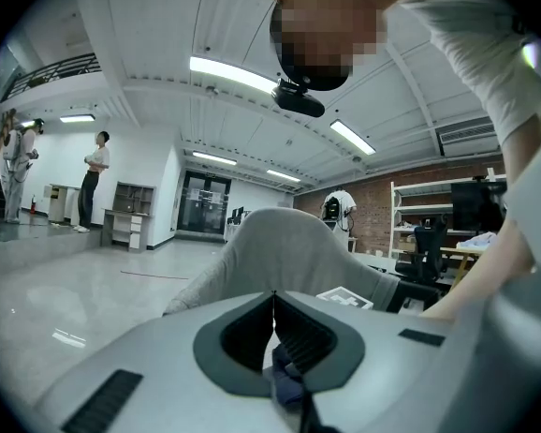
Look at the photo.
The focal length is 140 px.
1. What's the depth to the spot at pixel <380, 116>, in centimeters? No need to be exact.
182
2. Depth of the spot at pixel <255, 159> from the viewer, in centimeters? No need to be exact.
429
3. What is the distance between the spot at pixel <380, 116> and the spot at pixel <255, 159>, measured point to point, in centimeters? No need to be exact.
347
